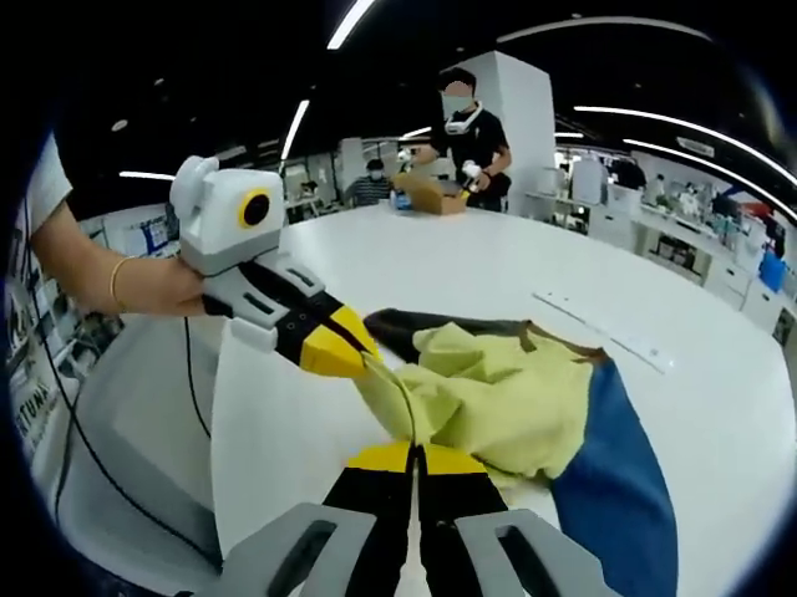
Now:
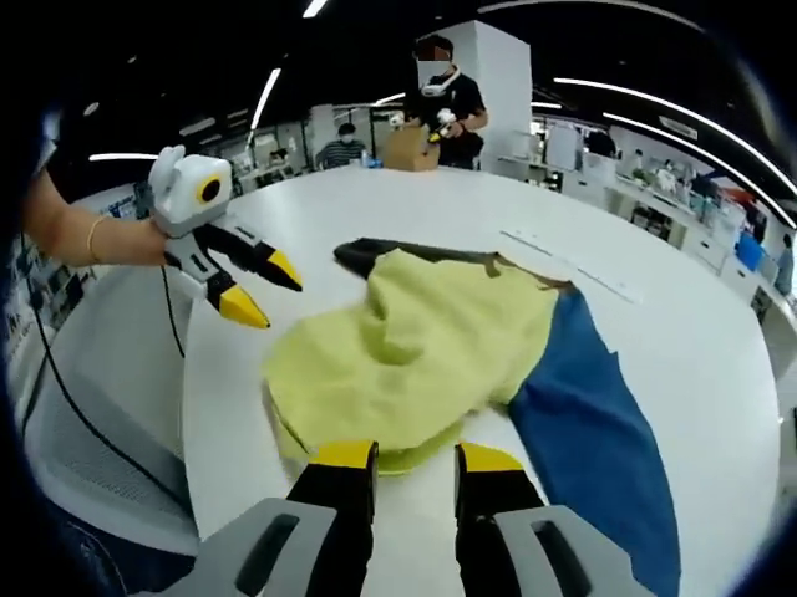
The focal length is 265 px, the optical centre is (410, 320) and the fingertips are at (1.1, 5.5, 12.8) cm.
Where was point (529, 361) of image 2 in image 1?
[571, 442]
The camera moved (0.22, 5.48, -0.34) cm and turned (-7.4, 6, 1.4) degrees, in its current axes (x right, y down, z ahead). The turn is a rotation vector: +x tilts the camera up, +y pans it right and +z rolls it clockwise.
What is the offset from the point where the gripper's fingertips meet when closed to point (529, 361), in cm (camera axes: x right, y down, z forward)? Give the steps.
In image 1: (571, 442)
Lens distortion: too large to triangulate
Depth by eye ≈ 21.9 cm
Right of the camera ≈ 10.7 cm
Down from the camera ≈ 3.7 cm
Offset = (right, down, depth) - fingertips = (10.7, 3.7, 21.9) - (1.1, 5.5, 12.8) = (9.6, -1.8, 9.1) cm
Is that point where the fingertips would close? no
